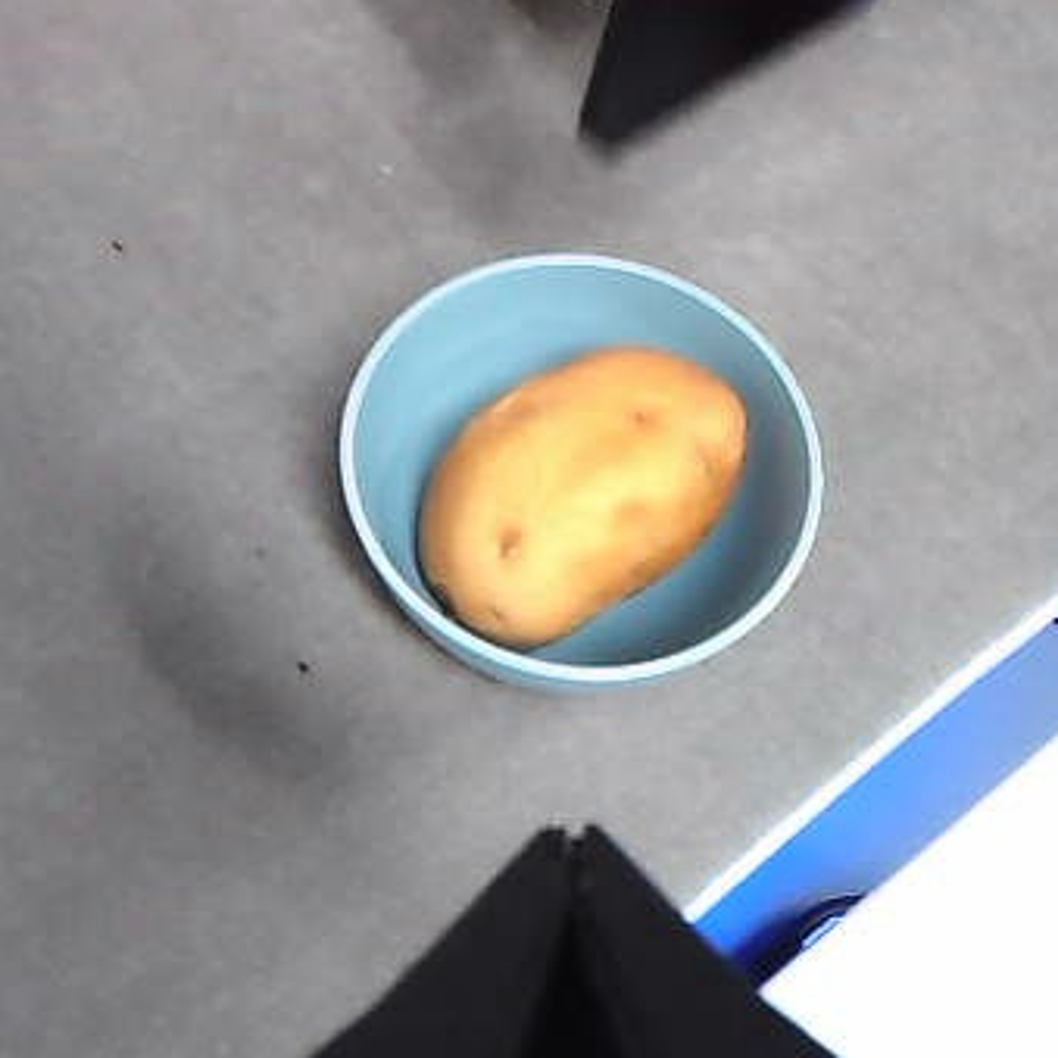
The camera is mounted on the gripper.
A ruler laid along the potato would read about 9.4 centimetres.
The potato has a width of 6.3 centimetres.
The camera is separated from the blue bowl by 38.8 centimetres.
